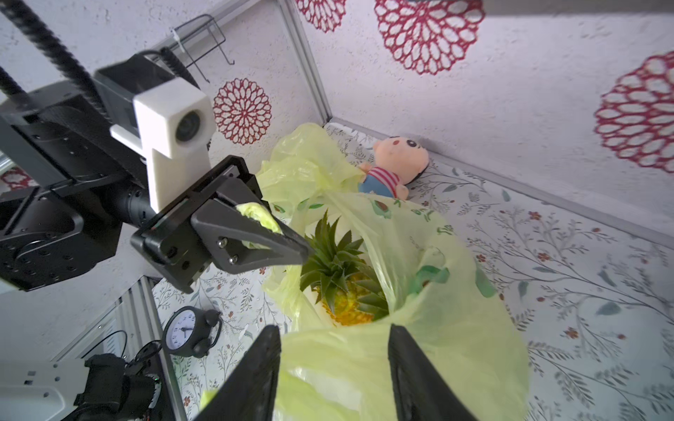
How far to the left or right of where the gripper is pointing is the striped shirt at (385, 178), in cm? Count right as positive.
+10.4

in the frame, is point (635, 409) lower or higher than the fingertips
lower

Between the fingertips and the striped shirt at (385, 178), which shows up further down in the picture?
the fingertips

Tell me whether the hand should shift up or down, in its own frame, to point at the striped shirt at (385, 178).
down

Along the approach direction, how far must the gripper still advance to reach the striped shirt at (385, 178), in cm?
40.4

